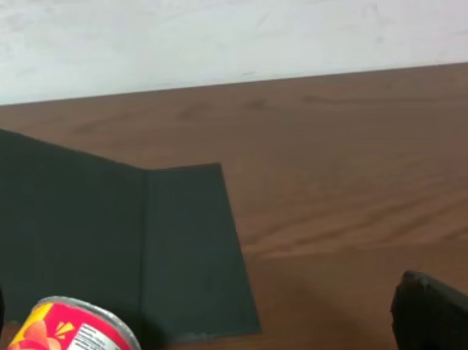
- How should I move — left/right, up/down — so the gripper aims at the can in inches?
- Left: 2.2 in; down: 3.6 in.
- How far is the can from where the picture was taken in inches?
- 7.5 in.
